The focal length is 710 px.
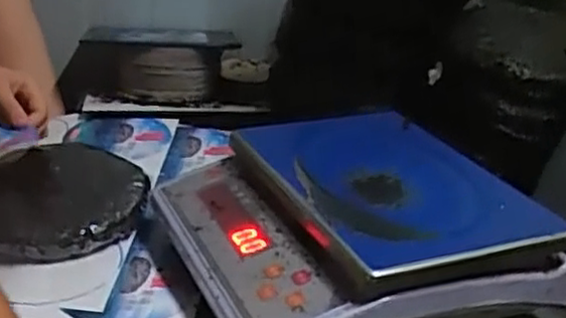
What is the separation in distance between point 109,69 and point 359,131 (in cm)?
42.2

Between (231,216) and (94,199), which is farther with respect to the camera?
(94,199)

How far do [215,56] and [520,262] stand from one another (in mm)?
551

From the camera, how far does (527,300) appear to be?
641 millimetres

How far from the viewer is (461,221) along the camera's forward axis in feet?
2.000

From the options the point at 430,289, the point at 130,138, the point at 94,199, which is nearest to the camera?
the point at 430,289

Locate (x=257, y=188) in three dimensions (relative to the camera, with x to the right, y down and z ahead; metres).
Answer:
(-0.026, 0.029, 0.689)

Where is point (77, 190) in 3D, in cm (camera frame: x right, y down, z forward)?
(-22.4, 3.5, 75.2)

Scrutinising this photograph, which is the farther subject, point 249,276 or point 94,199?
point 94,199

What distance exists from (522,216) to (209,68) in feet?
1.715

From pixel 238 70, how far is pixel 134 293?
501 millimetres

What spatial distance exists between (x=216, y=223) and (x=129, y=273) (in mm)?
105

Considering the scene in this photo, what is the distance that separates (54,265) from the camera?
2.208ft

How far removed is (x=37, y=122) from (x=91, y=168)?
0.082 m

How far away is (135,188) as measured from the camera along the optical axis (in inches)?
29.71

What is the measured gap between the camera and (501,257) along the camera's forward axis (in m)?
0.605

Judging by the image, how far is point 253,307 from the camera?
57.7cm

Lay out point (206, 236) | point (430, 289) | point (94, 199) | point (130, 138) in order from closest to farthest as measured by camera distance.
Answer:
point (430, 289)
point (206, 236)
point (94, 199)
point (130, 138)

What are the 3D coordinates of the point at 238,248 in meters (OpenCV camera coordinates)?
(-0.041, 0.080, 0.639)

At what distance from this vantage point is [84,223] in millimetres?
704

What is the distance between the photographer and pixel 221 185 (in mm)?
711

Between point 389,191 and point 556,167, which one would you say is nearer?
point 389,191

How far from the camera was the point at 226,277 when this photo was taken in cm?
61.5
